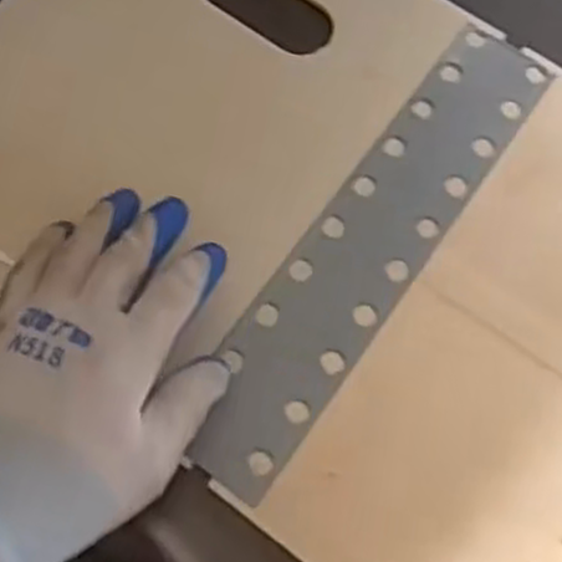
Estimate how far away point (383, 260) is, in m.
0.508
